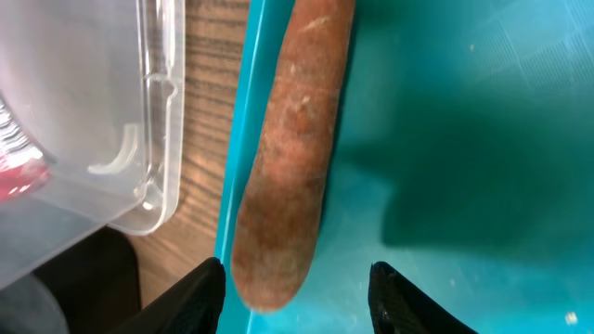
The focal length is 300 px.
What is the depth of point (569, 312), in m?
0.093
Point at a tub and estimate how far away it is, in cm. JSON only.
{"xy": [94, 103], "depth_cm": 13.6}
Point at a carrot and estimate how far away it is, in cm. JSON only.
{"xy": [292, 158], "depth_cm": 8.6}
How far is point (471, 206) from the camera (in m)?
0.094
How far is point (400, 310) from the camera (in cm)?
7.0
